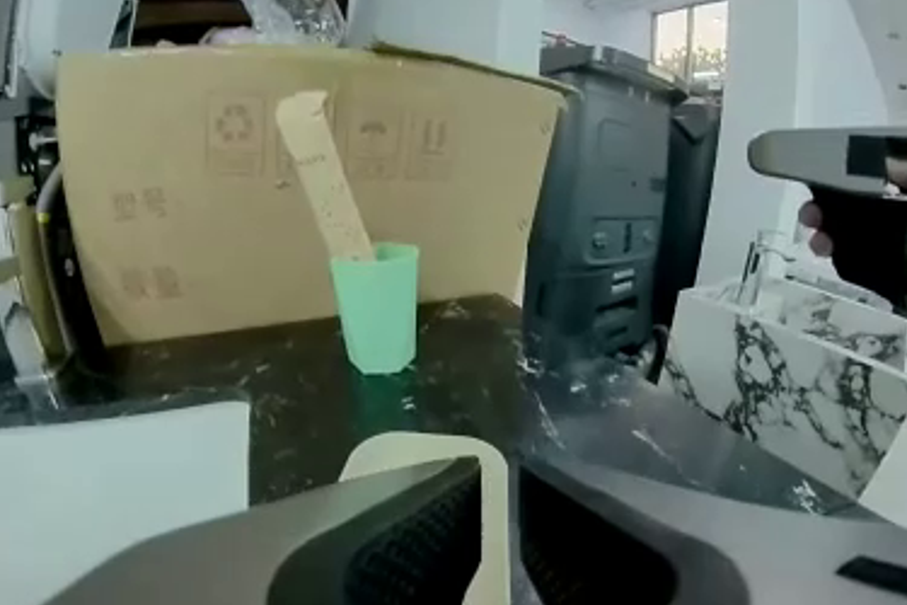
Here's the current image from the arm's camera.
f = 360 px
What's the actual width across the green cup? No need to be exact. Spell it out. Six centimetres.
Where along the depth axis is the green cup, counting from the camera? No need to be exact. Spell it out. Twenty-six centimetres.
